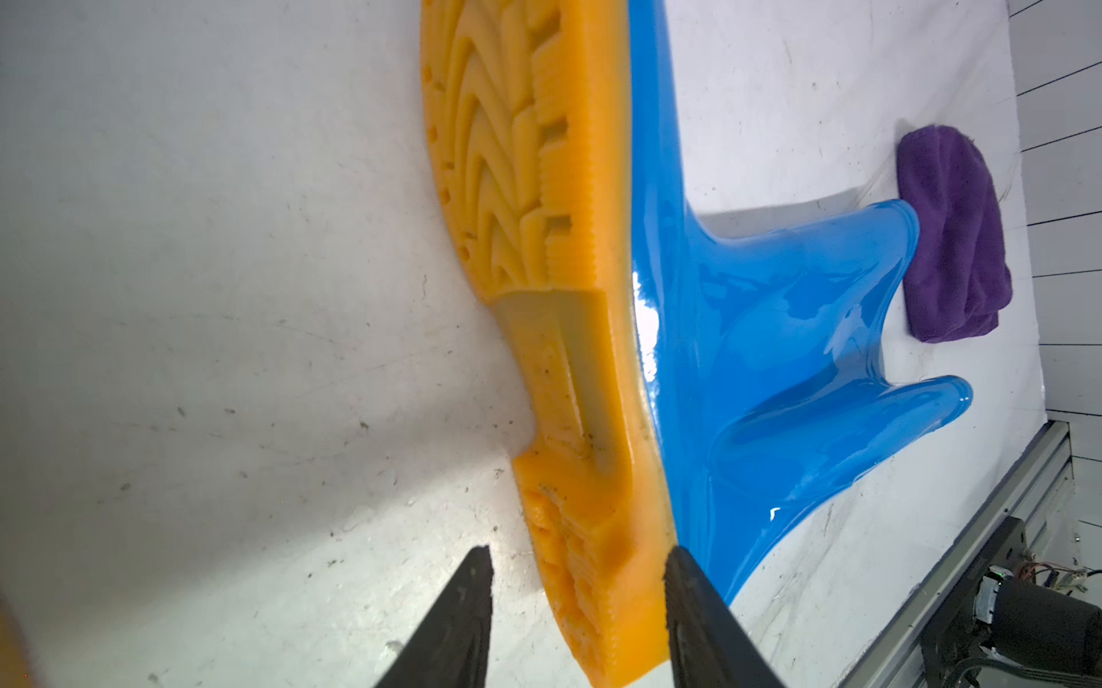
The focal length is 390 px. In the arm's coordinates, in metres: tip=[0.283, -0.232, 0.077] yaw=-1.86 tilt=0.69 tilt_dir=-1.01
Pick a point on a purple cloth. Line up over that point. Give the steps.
Purple cloth: pixel (958, 290)
Where the gripper would land: (487, 489)
Offset right in the image ≈ 0.359 m
Offset up in the image ≈ 0.091 m
Image right, in the arm's axes = (cos(yaw), sin(yaw)) = (cos(-1.86), sin(-1.86)) = (-0.285, -0.958)
Image up, in the arm's axes = (-sin(yaw), cos(yaw)) = (0.958, -0.285)
Move = offset right * image right + offset up * image up = 0.359 * (-0.285, -0.958) + 0.091 * (0.958, -0.285) = (-0.015, -0.370) m
New position = tip + move = (0.283, -0.232) + (-0.015, -0.370) = (0.268, -0.602) m
Length of the move = sqrt((-0.015)^2 + (-0.370)^2) = 0.370 m
Lined up before the move (within 0.02 m)? 0.370 >= 0.02, so no
